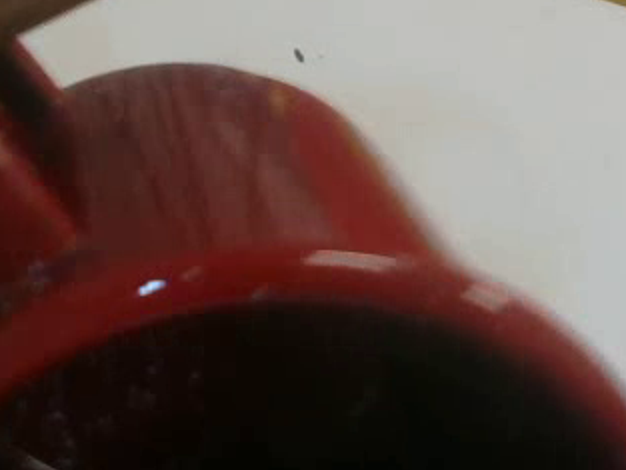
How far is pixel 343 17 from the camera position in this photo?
21.69 inches

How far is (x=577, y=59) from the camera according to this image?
55.7 cm

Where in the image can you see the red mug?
(235, 369)

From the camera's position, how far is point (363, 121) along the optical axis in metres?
0.518

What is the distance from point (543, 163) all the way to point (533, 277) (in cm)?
6.0

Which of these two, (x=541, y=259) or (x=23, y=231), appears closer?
(x=23, y=231)

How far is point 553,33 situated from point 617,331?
16.2cm

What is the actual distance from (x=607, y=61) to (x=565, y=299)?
0.139 metres

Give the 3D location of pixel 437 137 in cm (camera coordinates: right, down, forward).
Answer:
(5.3, -4.2, 51.8)

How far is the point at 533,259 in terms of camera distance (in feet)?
1.598

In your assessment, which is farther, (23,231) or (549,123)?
(549,123)

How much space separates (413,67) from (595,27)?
0.097 metres

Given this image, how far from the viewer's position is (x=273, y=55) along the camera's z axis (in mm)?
531

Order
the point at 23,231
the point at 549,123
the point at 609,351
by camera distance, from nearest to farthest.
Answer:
the point at 23,231 → the point at 609,351 → the point at 549,123

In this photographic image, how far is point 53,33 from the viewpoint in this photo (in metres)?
0.518

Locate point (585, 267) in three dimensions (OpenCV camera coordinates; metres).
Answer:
(0.110, 0.013, 0.489)

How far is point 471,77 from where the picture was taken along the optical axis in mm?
541

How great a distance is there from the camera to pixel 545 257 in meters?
0.488
